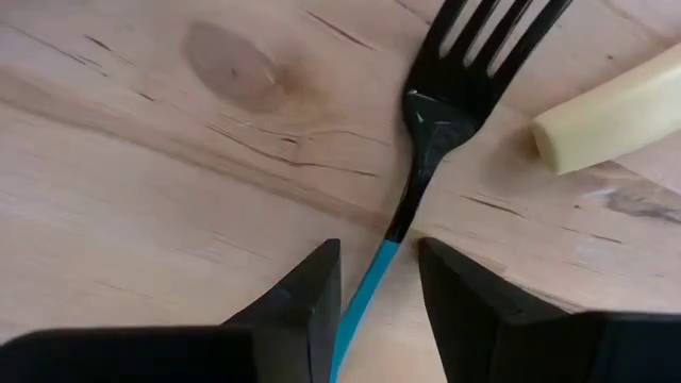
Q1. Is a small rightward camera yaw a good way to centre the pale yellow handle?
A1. yes

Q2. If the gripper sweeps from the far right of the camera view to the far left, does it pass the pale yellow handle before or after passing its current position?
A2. before

